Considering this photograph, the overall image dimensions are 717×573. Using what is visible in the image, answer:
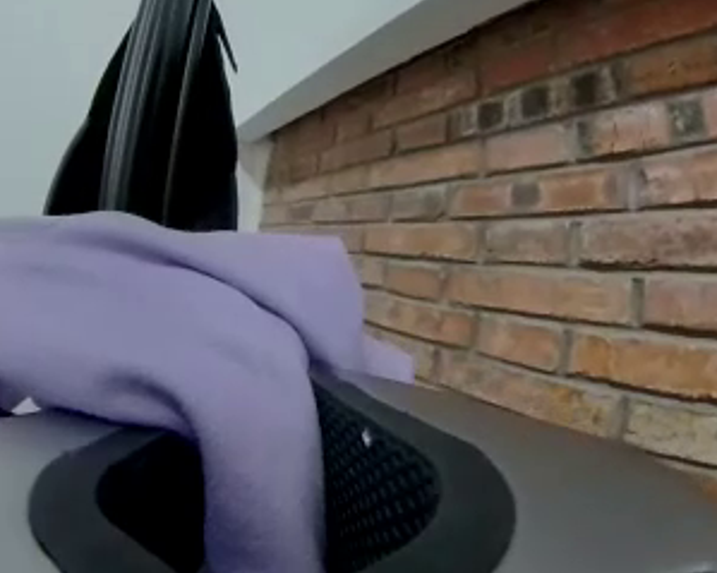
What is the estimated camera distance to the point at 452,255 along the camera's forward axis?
0.52 meters

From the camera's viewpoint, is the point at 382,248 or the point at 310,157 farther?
the point at 310,157

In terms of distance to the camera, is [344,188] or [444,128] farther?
[344,188]

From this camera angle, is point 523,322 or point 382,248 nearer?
point 523,322

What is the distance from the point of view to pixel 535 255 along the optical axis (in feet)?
1.41

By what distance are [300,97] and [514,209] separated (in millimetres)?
467

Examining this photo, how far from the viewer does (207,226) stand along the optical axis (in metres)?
0.24

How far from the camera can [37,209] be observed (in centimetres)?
73.9

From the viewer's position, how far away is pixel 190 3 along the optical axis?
0.543 feet

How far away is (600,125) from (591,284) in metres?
0.17

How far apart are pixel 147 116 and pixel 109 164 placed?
0.122ft

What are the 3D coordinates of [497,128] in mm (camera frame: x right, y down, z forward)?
(194, -201, 456)

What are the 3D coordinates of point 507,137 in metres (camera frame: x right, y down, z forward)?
(0.201, -0.183, 0.447)

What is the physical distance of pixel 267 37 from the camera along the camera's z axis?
0.69 m

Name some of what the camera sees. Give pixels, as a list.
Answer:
- purple garment (142, 303)

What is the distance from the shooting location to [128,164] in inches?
6.53

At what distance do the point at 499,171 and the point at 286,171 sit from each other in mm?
610

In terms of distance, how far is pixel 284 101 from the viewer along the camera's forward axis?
0.68 m
